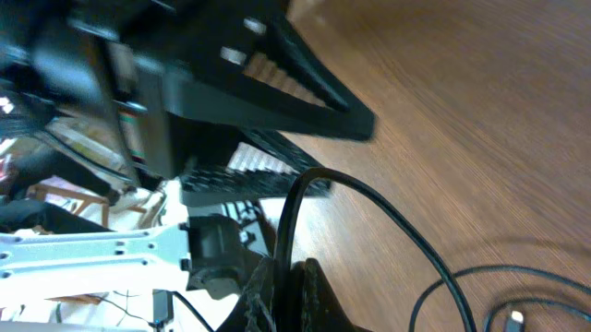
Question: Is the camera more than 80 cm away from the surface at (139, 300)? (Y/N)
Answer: Y

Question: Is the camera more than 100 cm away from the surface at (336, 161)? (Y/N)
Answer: N

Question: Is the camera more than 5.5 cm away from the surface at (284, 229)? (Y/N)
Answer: Y

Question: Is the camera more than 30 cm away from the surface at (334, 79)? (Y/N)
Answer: N

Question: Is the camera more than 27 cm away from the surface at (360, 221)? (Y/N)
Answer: Y

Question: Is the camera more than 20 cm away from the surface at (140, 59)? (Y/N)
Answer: N

